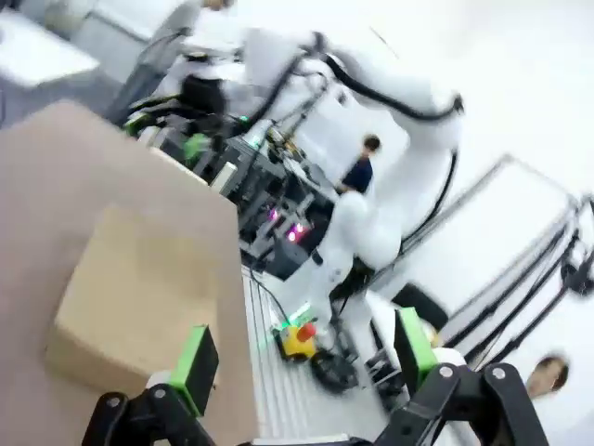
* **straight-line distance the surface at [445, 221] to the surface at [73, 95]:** 3.54 m.
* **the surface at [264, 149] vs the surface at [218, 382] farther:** The surface at [264, 149].
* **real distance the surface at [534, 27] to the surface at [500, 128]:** 1.60 m.
